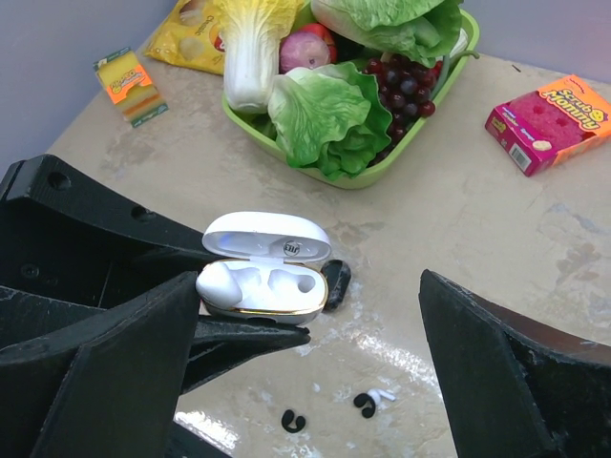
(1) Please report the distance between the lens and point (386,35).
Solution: about 0.436 meters
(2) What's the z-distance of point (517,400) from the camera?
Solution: about 0.078 meters
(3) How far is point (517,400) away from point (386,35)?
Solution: about 0.449 meters
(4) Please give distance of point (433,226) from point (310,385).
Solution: about 0.259 meters
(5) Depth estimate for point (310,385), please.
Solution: about 0.440 meters
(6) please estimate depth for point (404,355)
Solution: about 0.443 meters
